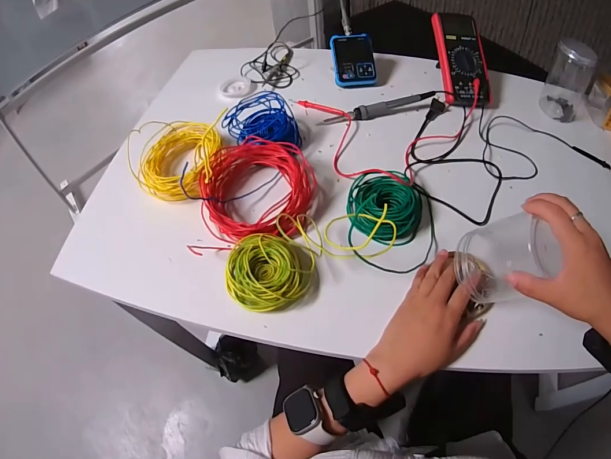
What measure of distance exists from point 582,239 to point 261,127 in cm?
43.1

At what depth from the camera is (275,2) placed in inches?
67.57

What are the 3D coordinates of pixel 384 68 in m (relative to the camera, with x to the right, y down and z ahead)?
(0.152, -0.305, 0.616)

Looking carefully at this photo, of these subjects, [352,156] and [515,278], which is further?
[352,156]

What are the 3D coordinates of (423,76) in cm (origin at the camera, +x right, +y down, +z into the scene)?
(22.8, -28.7, 60.3)

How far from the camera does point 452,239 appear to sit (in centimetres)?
41.6

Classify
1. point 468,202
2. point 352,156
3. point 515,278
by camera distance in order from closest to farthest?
point 515,278 → point 468,202 → point 352,156

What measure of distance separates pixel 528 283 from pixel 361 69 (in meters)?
0.466

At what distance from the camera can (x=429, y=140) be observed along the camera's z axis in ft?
1.686

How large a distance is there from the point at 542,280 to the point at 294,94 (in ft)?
1.633

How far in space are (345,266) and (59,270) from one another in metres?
0.404

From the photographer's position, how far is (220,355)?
88.8cm

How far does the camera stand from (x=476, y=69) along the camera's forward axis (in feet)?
1.708

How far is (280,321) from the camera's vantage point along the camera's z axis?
0.390 m

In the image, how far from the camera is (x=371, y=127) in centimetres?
53.8

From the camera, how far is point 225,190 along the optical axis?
483mm

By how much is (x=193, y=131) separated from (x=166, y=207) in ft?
0.420

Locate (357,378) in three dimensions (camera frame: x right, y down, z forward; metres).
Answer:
(0.051, 0.146, 0.324)

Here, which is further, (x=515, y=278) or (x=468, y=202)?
(x=468, y=202)

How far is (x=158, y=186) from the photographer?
480mm

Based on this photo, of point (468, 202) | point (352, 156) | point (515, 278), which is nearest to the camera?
point (515, 278)

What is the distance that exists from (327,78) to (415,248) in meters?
0.372
